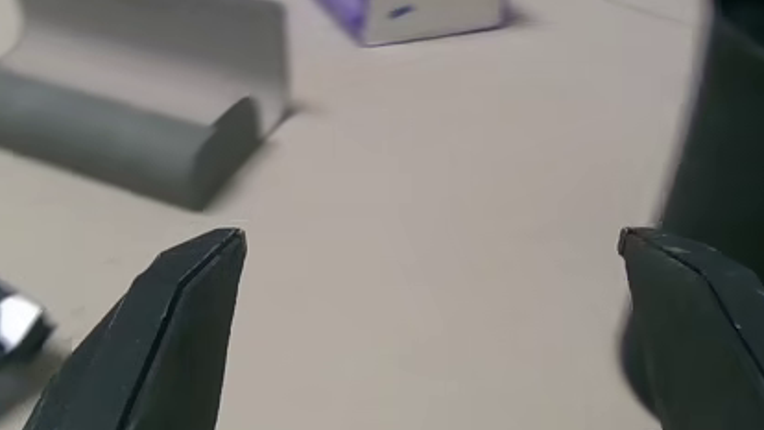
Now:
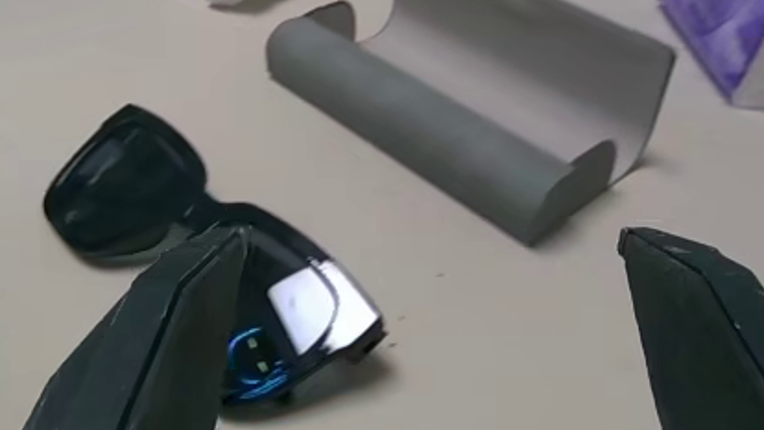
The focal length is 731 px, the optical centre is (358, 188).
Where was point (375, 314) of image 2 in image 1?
[37, 311]
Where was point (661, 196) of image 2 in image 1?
[310, 137]
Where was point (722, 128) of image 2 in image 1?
[355, 67]
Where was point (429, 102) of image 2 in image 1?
[65, 100]
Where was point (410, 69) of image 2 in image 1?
[52, 74]
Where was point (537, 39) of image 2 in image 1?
[166, 20]
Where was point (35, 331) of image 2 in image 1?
out of view
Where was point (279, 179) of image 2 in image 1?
out of view
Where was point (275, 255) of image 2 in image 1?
out of view
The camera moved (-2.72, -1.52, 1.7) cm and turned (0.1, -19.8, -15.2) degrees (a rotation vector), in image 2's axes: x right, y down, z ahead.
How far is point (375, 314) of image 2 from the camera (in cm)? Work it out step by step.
In image 1: (37, 311)
Lens distortion: small
With the camera's turn undone = (37, 311) rotated by (-0.1, 19.8, 15.2) degrees = (287, 252)
Parallax in x = 287 − 375 = -88 px
Pixels from centre = 287 − 358 = -71 px
Depth = (focal length × move right − pixels from centre × move ahead) / parallax = (731 × (-2.72) − (-71) × 1.7) / (-88) = (-1988.32 − (-120.7)) / (-88) = -1867.62 / (-88) = 21.2 cm
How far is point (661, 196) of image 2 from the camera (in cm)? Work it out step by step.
In image 1: (310, 137)
Lens distortion: small
With the camera's turn undone = (310, 137) rotated by (-0.1, 19.8, 15.2) degrees = (581, 160)
Parallax in x = 581 − 661 = -80 px
Pixels from centre = 581 − 358 = 223 px
Depth = (focal length × move right − pixels from centre × move ahead) / parallax = (731 × (-2.72) − 223 × 1.7) / (-80) = (-1988.32 − 379.1) / (-80) = -2367.42 / (-80) = 29.6 cm
